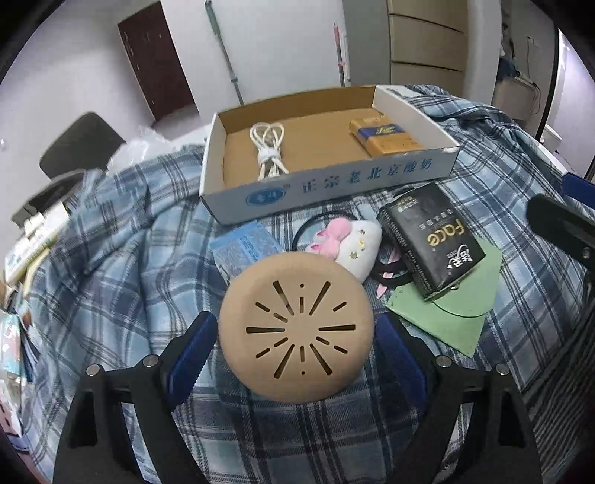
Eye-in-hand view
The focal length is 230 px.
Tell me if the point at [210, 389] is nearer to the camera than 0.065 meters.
no
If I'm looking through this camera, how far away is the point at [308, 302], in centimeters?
roughly 10.6 centimeters
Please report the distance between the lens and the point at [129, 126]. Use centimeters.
roughly 207.4 centimeters
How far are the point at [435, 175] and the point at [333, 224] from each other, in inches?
roughly 5.4 inches
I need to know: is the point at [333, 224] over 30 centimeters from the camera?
no
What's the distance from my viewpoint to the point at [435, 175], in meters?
roughly 0.188 meters
